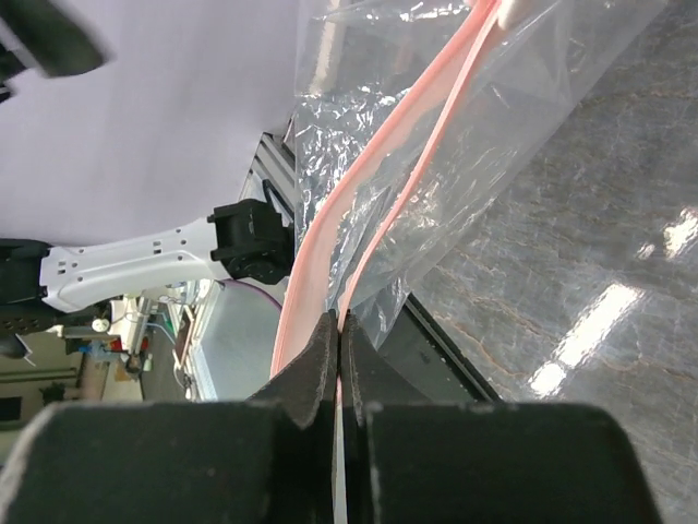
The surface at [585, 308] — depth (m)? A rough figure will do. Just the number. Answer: 0.31
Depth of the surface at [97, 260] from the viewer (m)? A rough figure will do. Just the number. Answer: 0.45
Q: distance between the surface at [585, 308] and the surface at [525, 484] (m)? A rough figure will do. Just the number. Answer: 0.32
